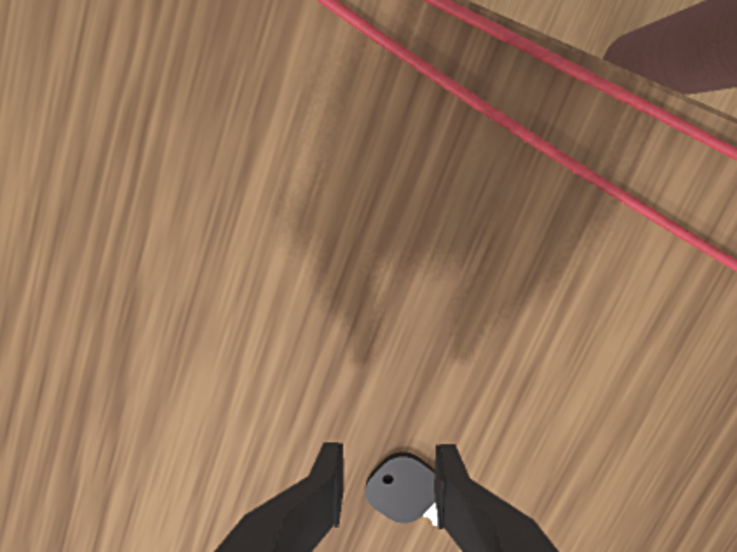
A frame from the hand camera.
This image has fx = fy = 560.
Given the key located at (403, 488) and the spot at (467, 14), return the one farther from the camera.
the key located at (403, 488)
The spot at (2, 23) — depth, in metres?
roughly 0.164 metres
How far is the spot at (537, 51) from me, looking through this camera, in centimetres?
roughly 16.2 centimetres
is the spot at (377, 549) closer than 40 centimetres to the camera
yes
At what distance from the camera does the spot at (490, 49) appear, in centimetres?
roughly 16.5 centimetres
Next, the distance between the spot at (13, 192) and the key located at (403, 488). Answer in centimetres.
roughly 15.7 centimetres
